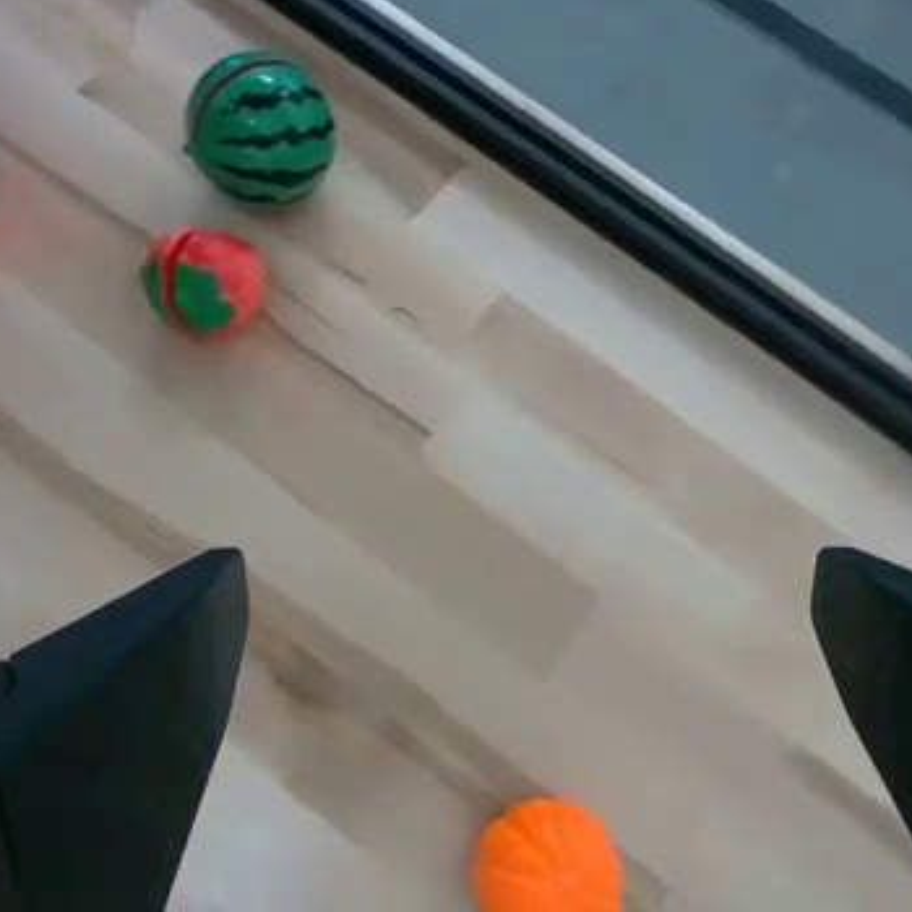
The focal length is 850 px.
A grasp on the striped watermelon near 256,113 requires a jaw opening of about 59mm.
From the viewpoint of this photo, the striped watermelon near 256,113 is 340mm away.
